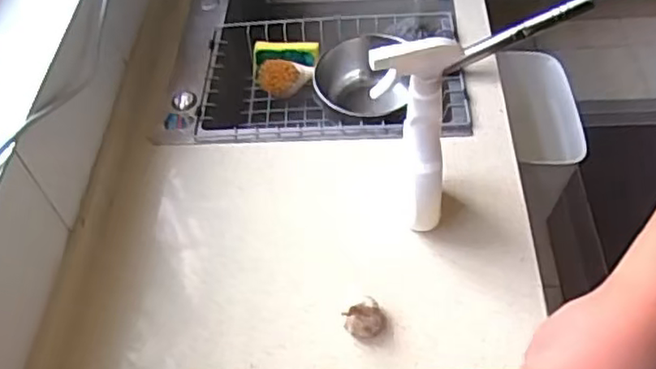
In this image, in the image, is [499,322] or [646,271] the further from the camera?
[499,322]

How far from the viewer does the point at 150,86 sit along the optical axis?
3.041 feet

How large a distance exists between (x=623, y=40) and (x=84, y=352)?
5.974ft

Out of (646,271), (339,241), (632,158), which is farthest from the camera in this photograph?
(632,158)

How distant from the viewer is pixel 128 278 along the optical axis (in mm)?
759

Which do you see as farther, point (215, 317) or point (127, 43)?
point (127, 43)

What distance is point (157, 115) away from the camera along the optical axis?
91.3cm

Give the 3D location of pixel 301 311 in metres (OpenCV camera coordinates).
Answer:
(-0.030, 0.145, 0.726)

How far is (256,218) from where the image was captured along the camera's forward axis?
2.669 feet

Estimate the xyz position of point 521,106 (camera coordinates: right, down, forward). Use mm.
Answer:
(305, -123, 1003)

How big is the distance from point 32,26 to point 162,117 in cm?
20.5

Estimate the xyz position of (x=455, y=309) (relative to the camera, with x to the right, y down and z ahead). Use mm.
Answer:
(143, 139, 710)

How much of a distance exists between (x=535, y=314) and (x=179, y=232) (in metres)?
0.434

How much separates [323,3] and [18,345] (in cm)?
94.5

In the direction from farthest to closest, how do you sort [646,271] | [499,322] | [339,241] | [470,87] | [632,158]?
1. [632,158]
2. [470,87]
3. [339,241]
4. [499,322]
5. [646,271]

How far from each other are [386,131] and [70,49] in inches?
16.50

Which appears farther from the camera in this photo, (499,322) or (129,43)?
(129,43)

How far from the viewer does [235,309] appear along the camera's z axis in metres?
0.739

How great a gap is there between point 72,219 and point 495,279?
0.503 metres

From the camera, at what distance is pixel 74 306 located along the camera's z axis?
0.717 metres

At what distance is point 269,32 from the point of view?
1050 mm

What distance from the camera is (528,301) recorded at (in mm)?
704

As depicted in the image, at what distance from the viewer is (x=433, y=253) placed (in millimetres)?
750
